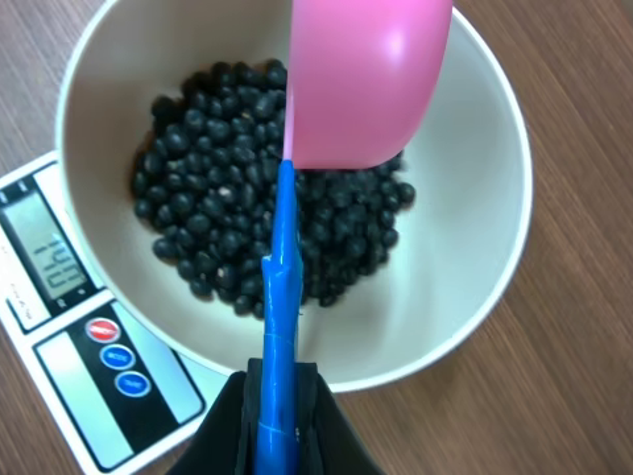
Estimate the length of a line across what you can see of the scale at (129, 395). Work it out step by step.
Physical size ≈ 15.2 cm
Opposite edges: (5, 176), (168, 448)
Apparent size = √((168 - 5)² + (448 - 176)²) = 317 px
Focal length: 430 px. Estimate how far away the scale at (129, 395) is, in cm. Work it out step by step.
Distance from the camera = focal length × physical size / apparent size = 430 × 15.2 / 317 = 20.6 cm
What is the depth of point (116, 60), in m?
0.154
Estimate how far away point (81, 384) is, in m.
0.195
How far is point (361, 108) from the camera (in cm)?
11.2
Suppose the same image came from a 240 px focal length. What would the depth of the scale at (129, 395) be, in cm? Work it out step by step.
Distance from the camera = focal length × physical size / apparent size = 240 × 15.2 / 317 = 11.5 cm
